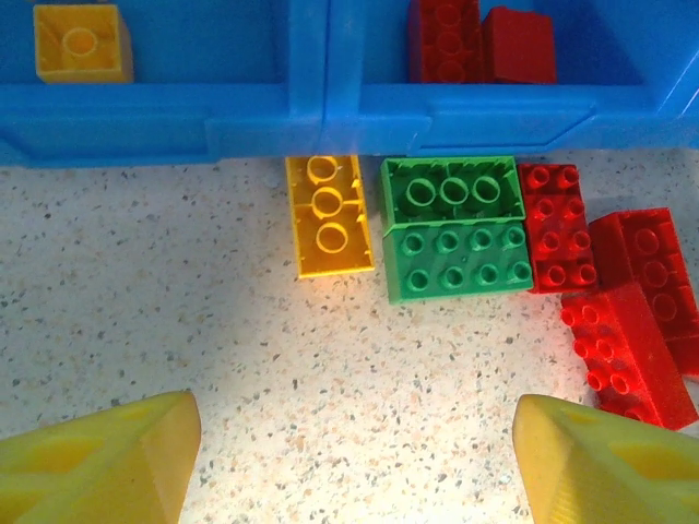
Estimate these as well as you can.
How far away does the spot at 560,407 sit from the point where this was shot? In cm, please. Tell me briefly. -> Relative to the camera, the spot at 560,407 sits at a depth of 8.1 cm.
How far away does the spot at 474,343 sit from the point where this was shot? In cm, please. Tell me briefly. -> Relative to the camera, the spot at 474,343 sits at a depth of 20.2 cm.
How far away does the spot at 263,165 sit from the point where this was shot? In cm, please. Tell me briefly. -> Relative to the camera, the spot at 263,165 sits at a depth of 20.3 cm.
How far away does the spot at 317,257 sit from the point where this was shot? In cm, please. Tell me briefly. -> Relative to the camera, the spot at 317,257 sits at a depth of 17.5 cm.
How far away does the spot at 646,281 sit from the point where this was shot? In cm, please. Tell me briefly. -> Relative to the camera, the spot at 646,281 sits at a depth of 20.1 cm.
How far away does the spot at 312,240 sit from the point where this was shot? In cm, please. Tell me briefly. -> Relative to the camera, the spot at 312,240 sits at a depth of 17.6 cm.
